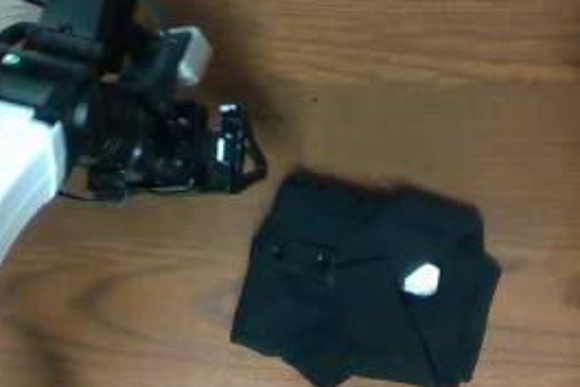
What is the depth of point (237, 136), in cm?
71.6
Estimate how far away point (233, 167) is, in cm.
71.0
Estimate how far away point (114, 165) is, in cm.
68.5
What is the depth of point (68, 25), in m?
0.632
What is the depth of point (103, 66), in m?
0.665
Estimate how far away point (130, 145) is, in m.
0.684
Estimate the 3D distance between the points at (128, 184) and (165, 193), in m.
0.031
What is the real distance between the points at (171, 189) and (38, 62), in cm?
16.8
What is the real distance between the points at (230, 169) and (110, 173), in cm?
8.5
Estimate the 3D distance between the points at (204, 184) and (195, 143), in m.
0.032
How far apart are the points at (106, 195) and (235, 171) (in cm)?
12.4
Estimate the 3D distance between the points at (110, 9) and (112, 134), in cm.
8.3
